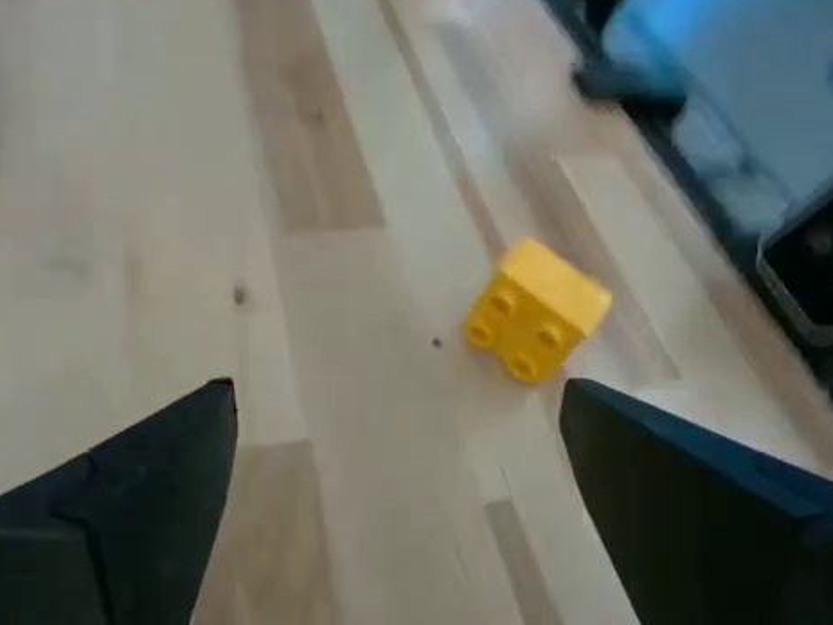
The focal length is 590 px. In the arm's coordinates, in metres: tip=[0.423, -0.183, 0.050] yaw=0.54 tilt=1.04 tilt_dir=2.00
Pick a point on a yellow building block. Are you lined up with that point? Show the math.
Yellow building block: pixel (538, 312)
Spot straight below the gripper: (356, 513)
Error right in the image ≈ 0.047 m
Error up in the image ≈ 0.050 m
Image right, in the arm's axes = (cos(yaw), sin(yaw)) = (cos(0.54), sin(0.54)) = (0.858, 0.514)
Image up, in the arm's axes = (-sin(yaw), cos(yaw)) = (-0.514, 0.858)
Move = error right · image right + error up · image up = 0.047 · (0.858, 0.514) + 0.050 · (-0.514, 0.858) = (0.015, 0.067) m
New position = tip + move = (0.423, -0.183) + (0.015, 0.067) = (0.438, -0.116) m
Length of the move = √(0.015² + 0.067²) = 0.069 m
Lined up (within 0.02 m)? 0.069 ≥ 0.02, so no
